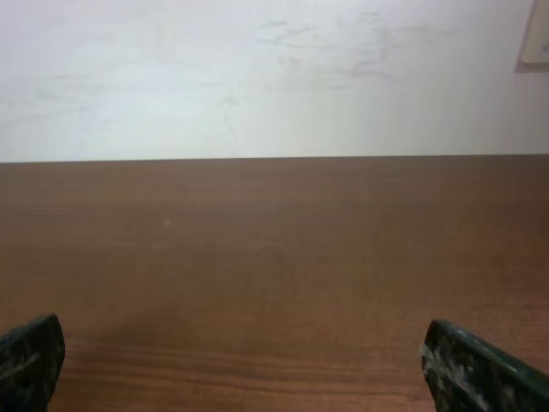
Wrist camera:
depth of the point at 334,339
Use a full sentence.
The point at 334,339 is at a depth of 304 mm.

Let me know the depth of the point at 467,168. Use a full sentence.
Looking through the camera, the point at 467,168 is about 573 mm away.

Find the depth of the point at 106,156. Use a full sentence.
The camera is separated from the point at 106,156 by 630 mm.

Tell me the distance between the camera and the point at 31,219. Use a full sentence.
In camera coordinates, the point at 31,219 has a depth of 469 mm.

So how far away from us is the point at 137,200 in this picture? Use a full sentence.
In camera coordinates, the point at 137,200 has a depth of 508 mm.

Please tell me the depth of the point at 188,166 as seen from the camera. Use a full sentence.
The distance between the camera and the point at 188,166 comes out to 604 mm.

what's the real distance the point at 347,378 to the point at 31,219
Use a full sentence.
From the point at 347,378 to the point at 31,219 it is 437 mm.

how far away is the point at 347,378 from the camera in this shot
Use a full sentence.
In camera coordinates, the point at 347,378 has a depth of 273 mm.

